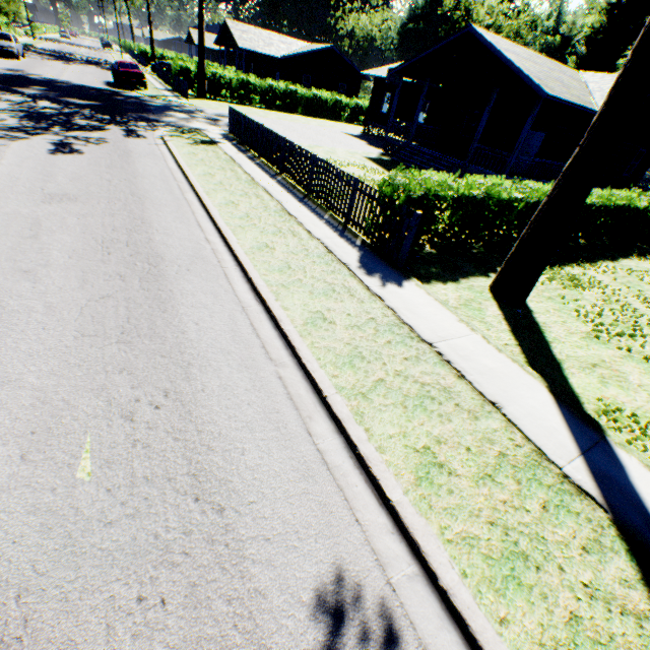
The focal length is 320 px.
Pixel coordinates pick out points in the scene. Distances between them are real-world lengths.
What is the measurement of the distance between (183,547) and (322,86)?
48.2m

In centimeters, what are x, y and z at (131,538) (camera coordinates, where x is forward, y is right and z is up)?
(254, -152, -167)

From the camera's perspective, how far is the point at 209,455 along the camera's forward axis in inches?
126

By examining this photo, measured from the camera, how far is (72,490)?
2.73 metres

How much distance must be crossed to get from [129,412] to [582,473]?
5.08m

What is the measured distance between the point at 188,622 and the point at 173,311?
12.1 feet

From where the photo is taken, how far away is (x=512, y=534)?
3.02 m

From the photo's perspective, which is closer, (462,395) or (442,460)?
(442,460)

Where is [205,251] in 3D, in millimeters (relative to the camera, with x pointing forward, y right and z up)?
(6543, -2402, 1482)

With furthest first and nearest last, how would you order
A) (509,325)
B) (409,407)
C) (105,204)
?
(105,204), (509,325), (409,407)

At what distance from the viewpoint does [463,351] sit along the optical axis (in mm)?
5227

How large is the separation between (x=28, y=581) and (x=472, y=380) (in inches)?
195

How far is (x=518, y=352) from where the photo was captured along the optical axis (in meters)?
5.68

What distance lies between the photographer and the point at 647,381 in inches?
225

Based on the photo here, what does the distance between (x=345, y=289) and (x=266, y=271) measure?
153 cm

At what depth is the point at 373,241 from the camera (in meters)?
8.12

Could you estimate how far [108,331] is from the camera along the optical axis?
4262 mm

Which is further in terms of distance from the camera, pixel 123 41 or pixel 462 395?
pixel 123 41

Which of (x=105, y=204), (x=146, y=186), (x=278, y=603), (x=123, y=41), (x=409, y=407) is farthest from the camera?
(x=123, y=41)

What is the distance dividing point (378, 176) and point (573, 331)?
39.8ft

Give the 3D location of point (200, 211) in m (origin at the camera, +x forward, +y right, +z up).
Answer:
(8.16, -3.12, 2.84)

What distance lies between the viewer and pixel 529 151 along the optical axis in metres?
19.6

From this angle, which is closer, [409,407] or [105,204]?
[409,407]
